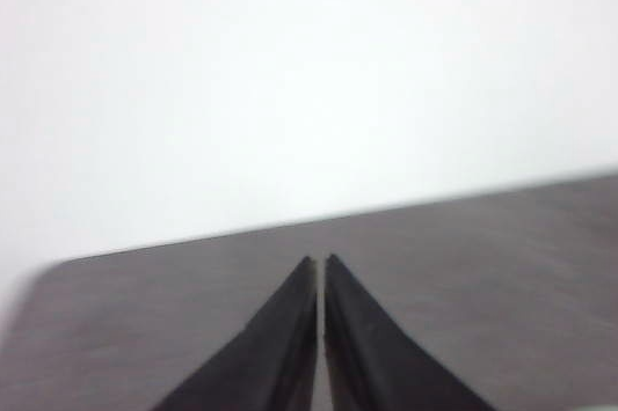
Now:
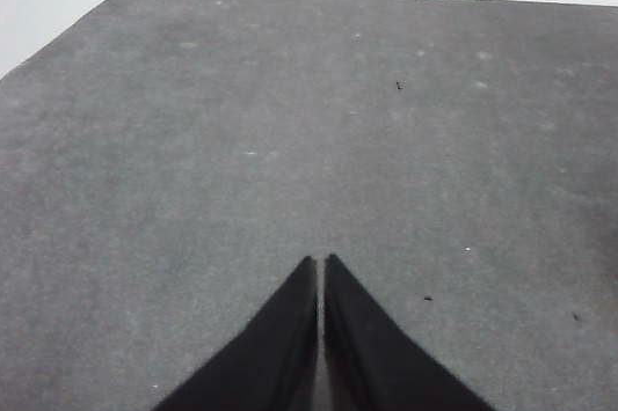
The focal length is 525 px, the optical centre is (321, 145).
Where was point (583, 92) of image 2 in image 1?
[427, 318]
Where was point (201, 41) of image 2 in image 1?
[97, 344]
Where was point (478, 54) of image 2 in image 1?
hidden
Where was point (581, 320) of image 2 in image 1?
out of view
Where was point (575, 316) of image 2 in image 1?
out of view
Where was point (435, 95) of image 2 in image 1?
hidden
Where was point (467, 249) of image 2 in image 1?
out of view
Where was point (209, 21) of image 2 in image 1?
[101, 312]
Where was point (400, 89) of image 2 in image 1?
hidden
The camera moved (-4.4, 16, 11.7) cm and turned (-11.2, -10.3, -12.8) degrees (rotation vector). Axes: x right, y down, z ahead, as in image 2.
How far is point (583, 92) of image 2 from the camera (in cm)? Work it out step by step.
Match in image 1: (427, 318)
Lens distortion: small
Corrected for the turn = (427, 318) rotated by (11.2, 10.3, 12.8) degrees = (491, 245)
Parallax in y = 245 − 92 = 153 px
Pixels from centre = 245 − 145 = 100 px
Depth = (focal length × move down − pixels from centre × move ahead) / parallax = (525 × 16 − 100 × 11.7) / 153 = (8400 − 1170) / 153 = 7230 / 153 = 47.3 cm
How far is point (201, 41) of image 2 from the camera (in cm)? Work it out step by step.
Match in image 1: (97, 344)
Lens distortion: small
Corrected for the turn = (97, 344) rotated by (11.2, 10.3, 12.8) degrees = (185, 188)
Parallax in y = 188 − 41 = 147 px
Pixels from centre = 188 − 145 = 43 px
Depth = (focal length × move down − pixels from centre × move ahead) / parallax = (525 × 16 − 43 × 11.7) / 147 = (8400 − 503.1) / 147 = 7896.9 / 147 = 53.7 cm
